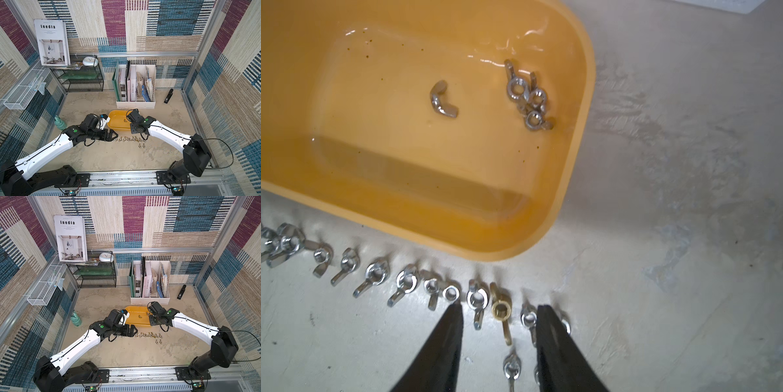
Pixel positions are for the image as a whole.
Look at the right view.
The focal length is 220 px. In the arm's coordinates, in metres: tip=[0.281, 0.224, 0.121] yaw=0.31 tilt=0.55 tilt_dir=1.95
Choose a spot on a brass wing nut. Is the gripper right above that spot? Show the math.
Brass wing nut: at (498, 310)
Going straight down, the gripper lands at: (505, 262)
Gap right in the image ≈ -0.006 m
Gap up in the image ≈ -0.040 m
Image right, in the arm's axes = (cos(yaw), sin(yaw)) = (cos(0.31), sin(0.31)) = (0.952, 0.305)
Image up, in the arm's axes = (-sin(yaw), cos(yaw)) = (-0.305, 0.952)
Move = gap right * image right + gap up * image up = -0.006 * (0.952, 0.305) + (-0.040) * (-0.305, 0.952) = (0.006, -0.040) m
Target = tip + move = (0.281, 0.224) + (0.006, -0.040) = (0.287, 0.184) m
Distance to move = sqrt(0.006^2 + (-0.040)^2) = 0.040 m
Lined up (within 0.02 m)? 0.040 >= 0.02, so no
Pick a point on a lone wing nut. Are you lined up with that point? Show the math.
Lone wing nut: at (437, 102)
Going straight down, the gripper lands at: (505, 262)
Gap right in the image ≈ -0.064 m
Gap up in the image ≈ 0.138 m
Image right, in the arm's axes = (cos(yaw), sin(yaw)) = (cos(0.31), sin(0.31)) = (0.952, 0.305)
Image up, in the arm's axes = (-sin(yaw), cos(yaw)) = (-0.305, 0.952)
Move = gap right * image right + gap up * image up = -0.064 * (0.952, 0.305) + 0.138 * (-0.305, 0.952) = (-0.103, 0.112) m
Target = tip + move = (0.281, 0.224) + (-0.103, 0.112) = (0.178, 0.336) m
Distance to move = sqrt((-0.103)^2 + 0.112^2) = 0.152 m
Lined up (within 0.02 m)? 0.152 >= 0.02, so no
